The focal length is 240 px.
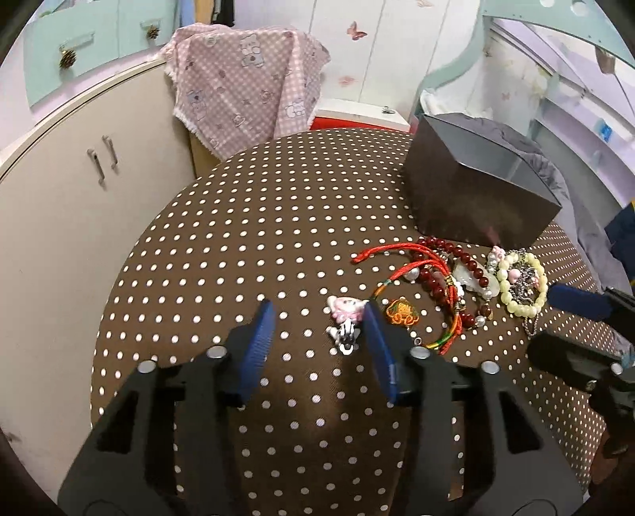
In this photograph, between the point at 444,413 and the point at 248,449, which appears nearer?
the point at 444,413

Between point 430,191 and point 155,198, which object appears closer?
point 430,191

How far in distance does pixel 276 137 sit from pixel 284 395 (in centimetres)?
84.3

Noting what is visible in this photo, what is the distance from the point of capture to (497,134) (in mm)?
1050

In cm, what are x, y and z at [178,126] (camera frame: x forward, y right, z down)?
(77.3, -55.7, -47.0)

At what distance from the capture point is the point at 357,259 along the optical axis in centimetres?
15.1

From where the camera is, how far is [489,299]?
14.6 cm

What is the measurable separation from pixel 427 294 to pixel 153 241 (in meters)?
0.185

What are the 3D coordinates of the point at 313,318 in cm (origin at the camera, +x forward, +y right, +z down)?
(12.6, -0.3, 3.8)

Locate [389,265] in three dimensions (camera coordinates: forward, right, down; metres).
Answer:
(0.156, 0.046, 0.013)

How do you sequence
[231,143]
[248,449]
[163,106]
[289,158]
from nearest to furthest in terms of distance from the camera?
1. [248,449]
2. [289,158]
3. [163,106]
4. [231,143]

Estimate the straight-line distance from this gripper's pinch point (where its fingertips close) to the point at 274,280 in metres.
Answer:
0.030

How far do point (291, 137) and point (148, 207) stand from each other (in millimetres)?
710

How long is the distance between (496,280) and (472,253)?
34 millimetres

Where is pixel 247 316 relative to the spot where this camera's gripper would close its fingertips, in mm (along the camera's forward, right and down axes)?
(-10, -37, 2)

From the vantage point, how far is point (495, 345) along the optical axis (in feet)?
0.403

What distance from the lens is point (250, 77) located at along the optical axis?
68.2cm

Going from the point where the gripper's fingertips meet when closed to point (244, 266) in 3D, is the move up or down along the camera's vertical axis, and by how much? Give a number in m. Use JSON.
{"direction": "up", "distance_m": 0.023}

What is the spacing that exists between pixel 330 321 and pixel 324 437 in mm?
61

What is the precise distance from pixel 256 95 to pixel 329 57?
28.13 inches

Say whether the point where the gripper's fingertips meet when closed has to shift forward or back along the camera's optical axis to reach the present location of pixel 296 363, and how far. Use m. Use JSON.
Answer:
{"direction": "back", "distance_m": 0.022}

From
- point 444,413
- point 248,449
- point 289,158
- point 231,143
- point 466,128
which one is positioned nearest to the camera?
point 444,413

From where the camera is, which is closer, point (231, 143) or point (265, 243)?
point (265, 243)

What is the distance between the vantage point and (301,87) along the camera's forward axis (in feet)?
2.305

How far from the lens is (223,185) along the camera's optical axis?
184 mm

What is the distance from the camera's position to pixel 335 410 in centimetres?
9.5

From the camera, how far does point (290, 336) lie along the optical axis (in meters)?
0.117
